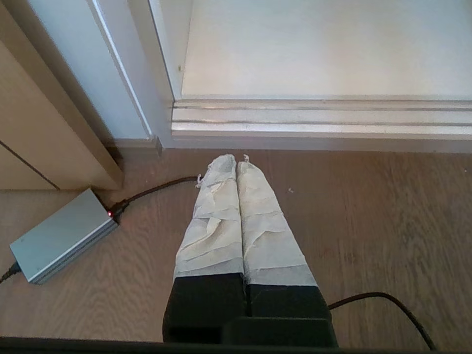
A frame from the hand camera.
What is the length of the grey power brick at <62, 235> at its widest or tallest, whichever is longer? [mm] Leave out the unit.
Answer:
213
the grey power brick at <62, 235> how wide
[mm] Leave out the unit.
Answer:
108
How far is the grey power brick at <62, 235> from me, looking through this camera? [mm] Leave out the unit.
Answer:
693
